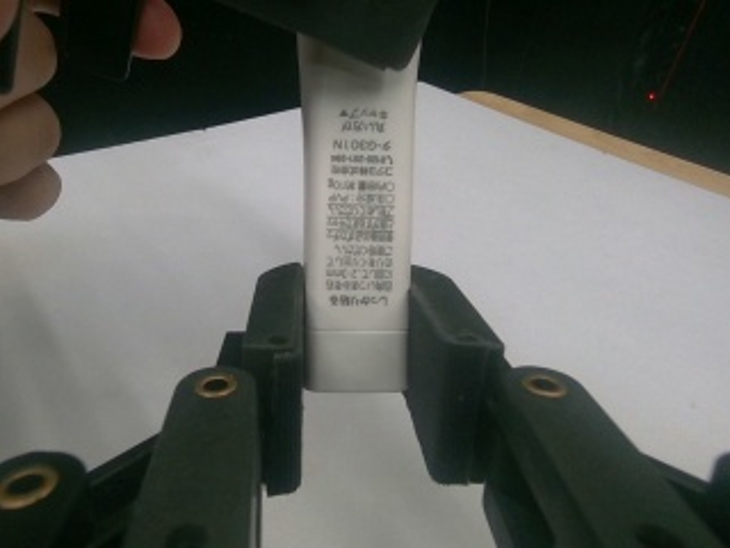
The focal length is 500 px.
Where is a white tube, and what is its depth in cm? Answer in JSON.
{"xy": [357, 97], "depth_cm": 8.0}
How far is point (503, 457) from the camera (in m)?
0.067
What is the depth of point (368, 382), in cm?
8.4
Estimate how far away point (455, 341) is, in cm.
6.9
